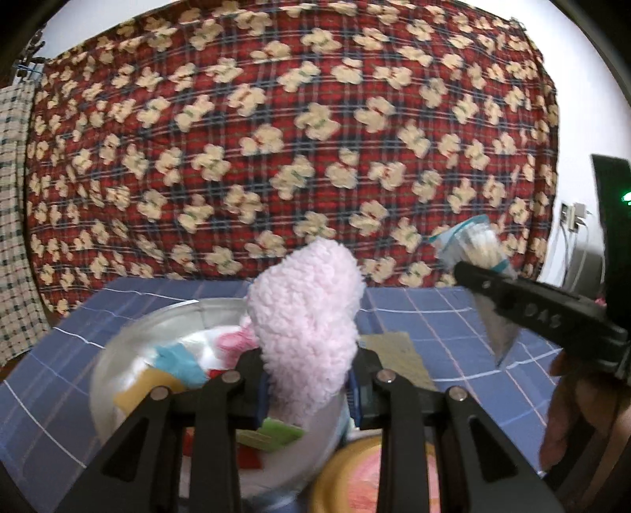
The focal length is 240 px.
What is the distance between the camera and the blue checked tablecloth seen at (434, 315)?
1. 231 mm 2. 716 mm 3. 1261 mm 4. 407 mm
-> 4
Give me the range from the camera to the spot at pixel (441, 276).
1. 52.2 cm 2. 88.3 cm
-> 1
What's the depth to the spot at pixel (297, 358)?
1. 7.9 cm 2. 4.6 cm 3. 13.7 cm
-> 1
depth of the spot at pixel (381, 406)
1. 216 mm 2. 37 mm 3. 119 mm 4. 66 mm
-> 4
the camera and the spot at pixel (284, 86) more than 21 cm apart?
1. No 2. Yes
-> 2
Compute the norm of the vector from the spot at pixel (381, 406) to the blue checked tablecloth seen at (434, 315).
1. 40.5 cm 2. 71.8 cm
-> 1
